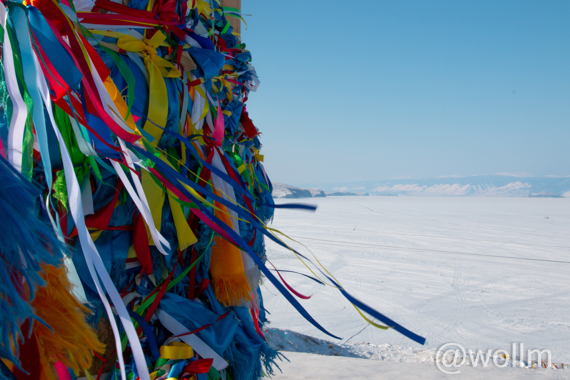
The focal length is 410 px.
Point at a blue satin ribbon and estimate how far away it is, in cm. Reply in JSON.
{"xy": [228, 230], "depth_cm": 80.3}
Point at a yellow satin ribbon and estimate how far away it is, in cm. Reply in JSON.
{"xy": [153, 78], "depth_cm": 90.3}
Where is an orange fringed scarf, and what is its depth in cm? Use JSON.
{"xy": [228, 268], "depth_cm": 100.8}
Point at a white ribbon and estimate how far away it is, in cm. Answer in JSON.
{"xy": [140, 200], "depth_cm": 75.4}
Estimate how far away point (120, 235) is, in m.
0.852
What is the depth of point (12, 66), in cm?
63.7
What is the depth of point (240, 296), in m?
1.006
